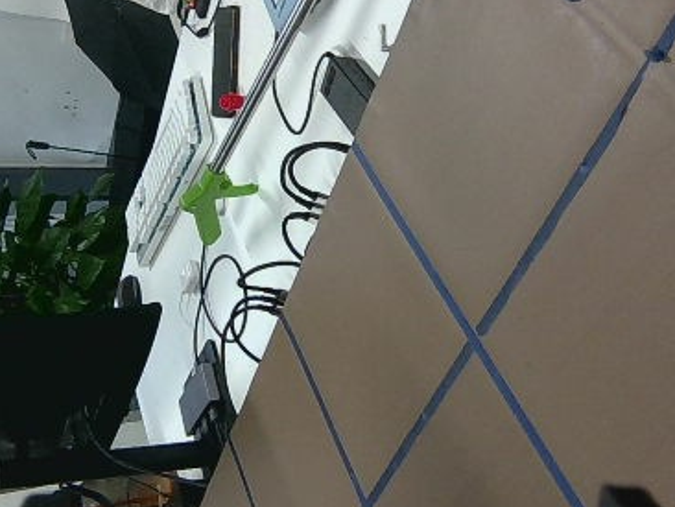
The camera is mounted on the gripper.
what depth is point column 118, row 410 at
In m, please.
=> 1.28 m
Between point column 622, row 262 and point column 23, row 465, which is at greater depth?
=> point column 23, row 465
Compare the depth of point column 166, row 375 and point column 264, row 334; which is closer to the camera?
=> point column 264, row 334
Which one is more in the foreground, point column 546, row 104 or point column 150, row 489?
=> point column 546, row 104
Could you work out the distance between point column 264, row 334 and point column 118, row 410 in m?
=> 0.31 m
